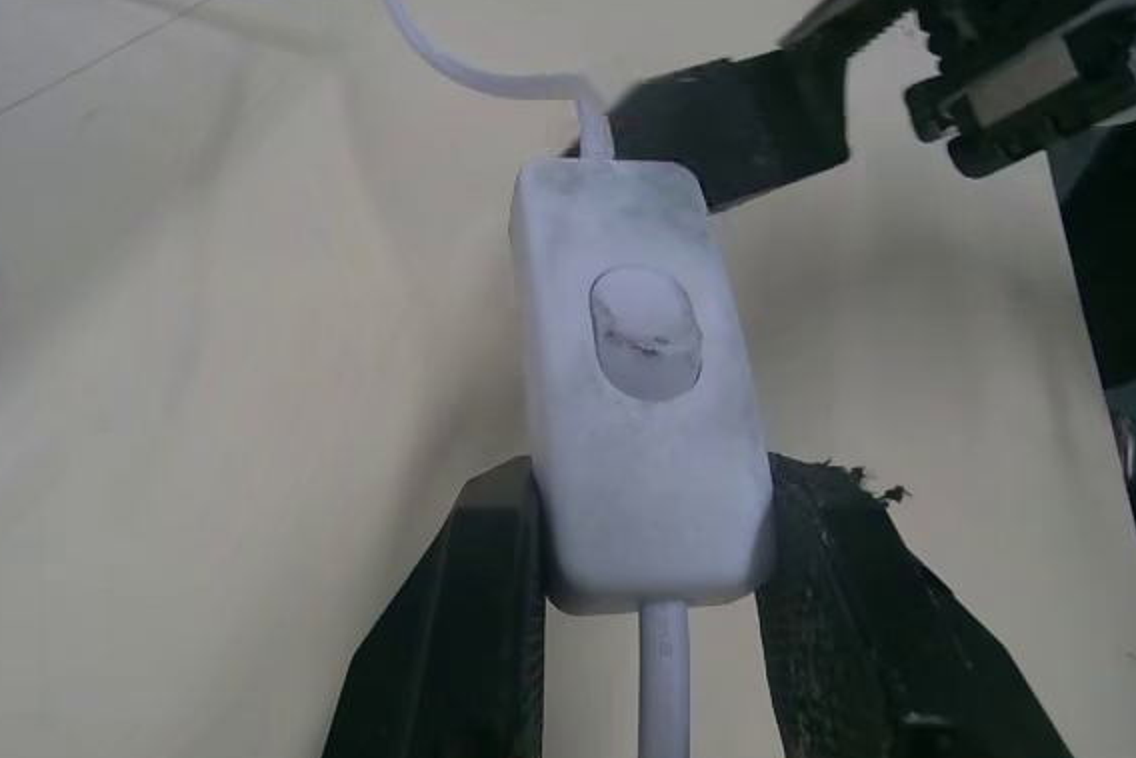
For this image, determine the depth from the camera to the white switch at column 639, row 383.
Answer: Approx. 8.7 cm.
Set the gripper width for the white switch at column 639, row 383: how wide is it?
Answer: Approx. 1.3 cm.
